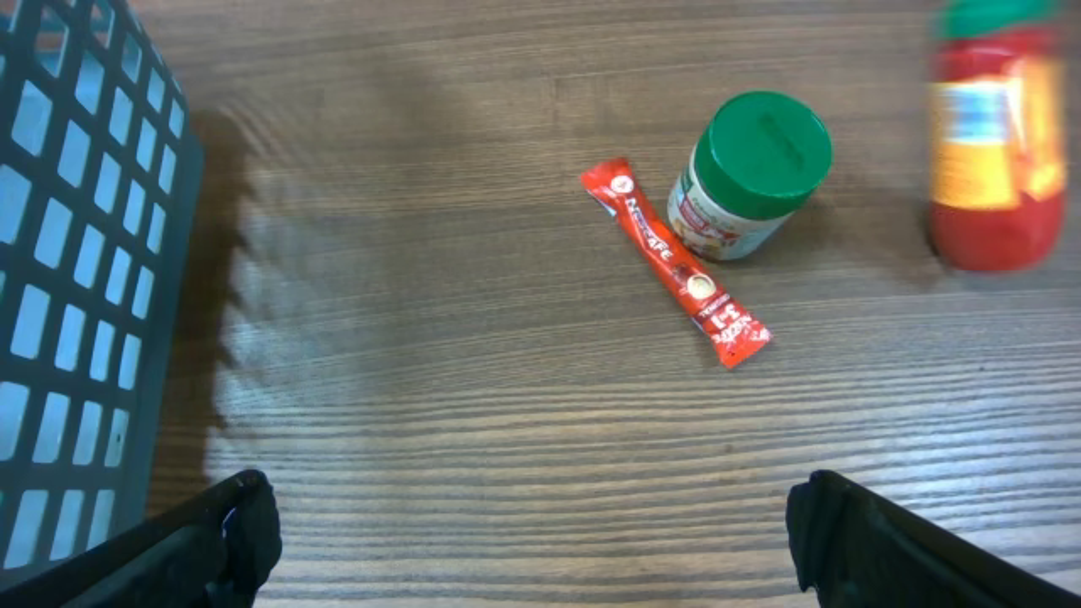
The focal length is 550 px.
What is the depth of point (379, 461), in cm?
30.8
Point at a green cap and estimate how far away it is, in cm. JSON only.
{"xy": [764, 152], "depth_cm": 28.2}
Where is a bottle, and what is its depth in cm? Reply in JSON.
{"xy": [997, 90], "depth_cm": 28.8}
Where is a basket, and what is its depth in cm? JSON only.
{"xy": [98, 144], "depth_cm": 24.1}
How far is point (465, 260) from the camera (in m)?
0.347
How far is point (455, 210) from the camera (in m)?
0.358
